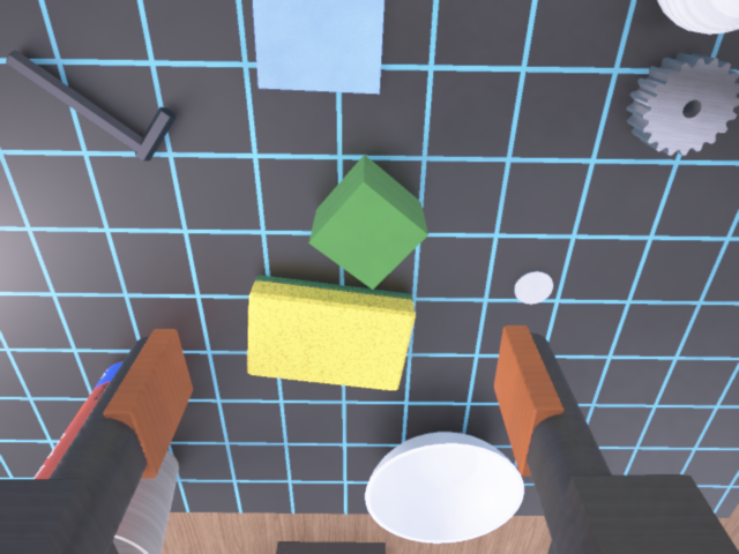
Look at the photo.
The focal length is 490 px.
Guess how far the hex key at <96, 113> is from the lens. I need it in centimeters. approximately 26.4 centimeters
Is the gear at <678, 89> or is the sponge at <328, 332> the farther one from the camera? the sponge
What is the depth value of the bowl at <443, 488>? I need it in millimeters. approximately 433 millimeters
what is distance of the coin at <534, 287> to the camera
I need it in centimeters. approximately 32.8 centimeters
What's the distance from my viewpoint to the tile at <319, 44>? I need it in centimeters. approximately 25.2 centimeters
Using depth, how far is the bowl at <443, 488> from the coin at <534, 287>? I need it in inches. approximately 8.3 inches
